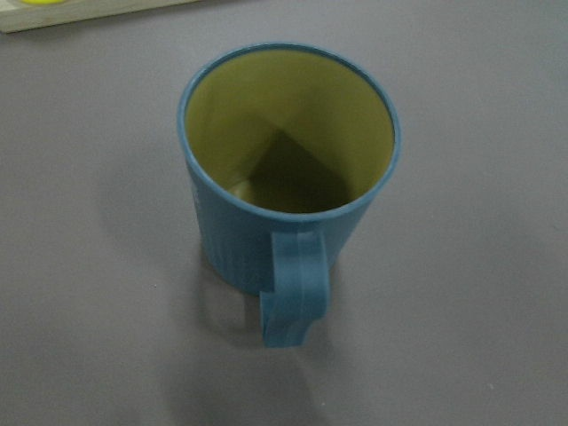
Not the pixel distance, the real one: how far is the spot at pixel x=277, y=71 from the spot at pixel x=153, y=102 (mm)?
125
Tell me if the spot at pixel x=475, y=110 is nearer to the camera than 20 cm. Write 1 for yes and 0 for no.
0
